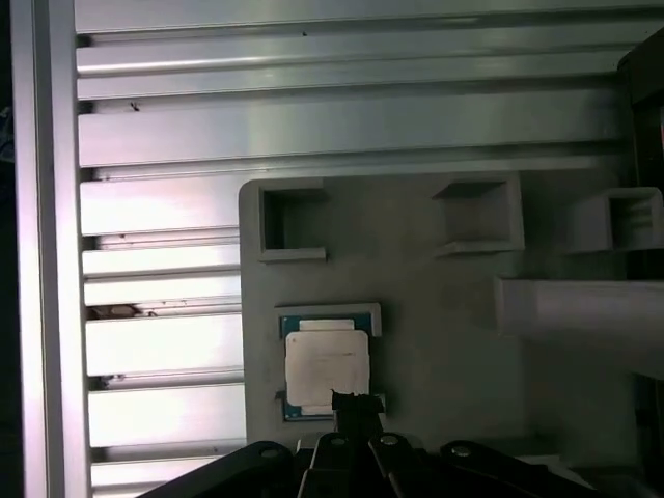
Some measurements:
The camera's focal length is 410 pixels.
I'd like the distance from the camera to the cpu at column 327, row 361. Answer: The camera is 21.2 centimetres from the cpu at column 327, row 361.
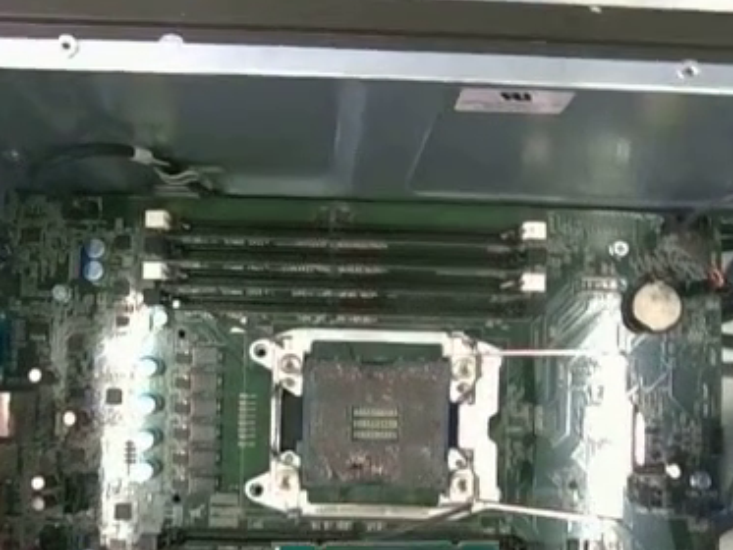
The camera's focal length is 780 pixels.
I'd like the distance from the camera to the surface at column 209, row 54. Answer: The camera is 17.7 centimetres from the surface at column 209, row 54.
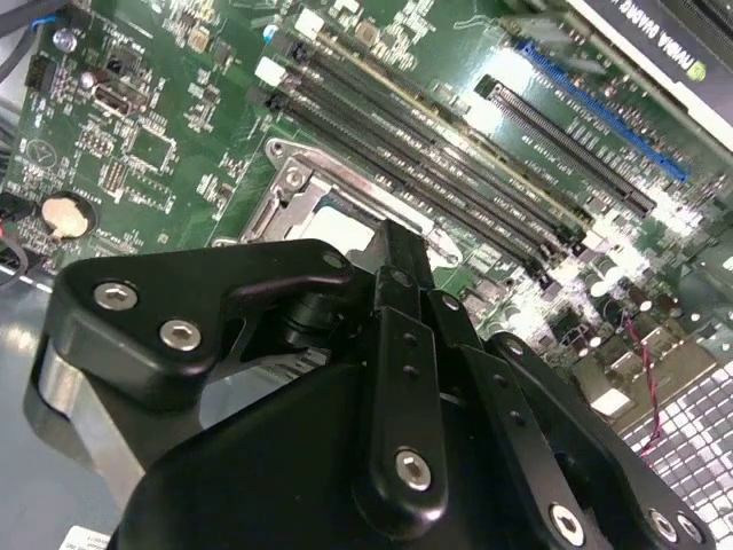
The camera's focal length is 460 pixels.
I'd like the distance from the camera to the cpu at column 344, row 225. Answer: The camera is 20.3 centimetres from the cpu at column 344, row 225.
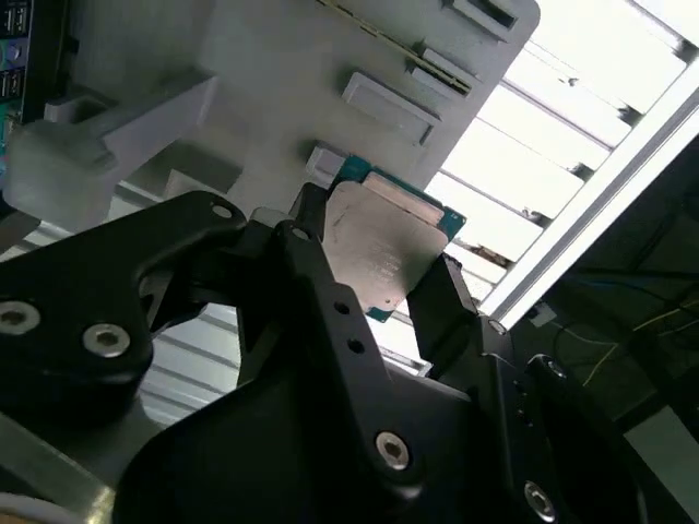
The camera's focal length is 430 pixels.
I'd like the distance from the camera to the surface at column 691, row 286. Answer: The camera is 123.3 centimetres from the surface at column 691, row 286.
